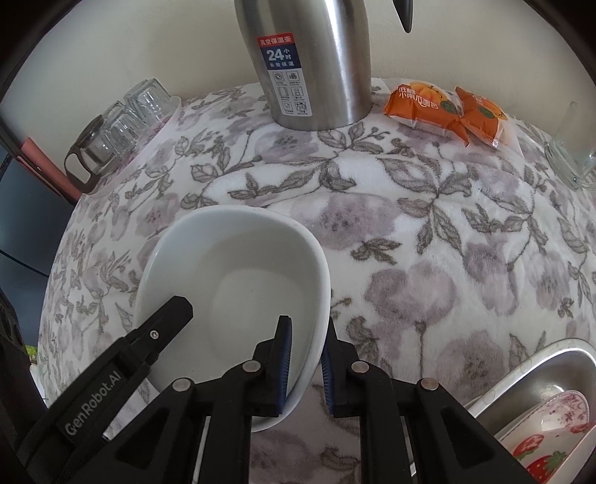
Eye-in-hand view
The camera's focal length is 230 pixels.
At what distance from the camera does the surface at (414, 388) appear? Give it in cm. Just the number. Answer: 6.5
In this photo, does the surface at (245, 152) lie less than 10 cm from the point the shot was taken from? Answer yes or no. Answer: no
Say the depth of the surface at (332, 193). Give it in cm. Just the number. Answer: 17.9
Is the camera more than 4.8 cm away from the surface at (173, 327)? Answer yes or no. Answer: yes
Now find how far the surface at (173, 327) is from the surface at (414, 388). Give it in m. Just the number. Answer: 0.126
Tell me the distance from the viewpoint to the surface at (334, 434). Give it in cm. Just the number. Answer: 12.1
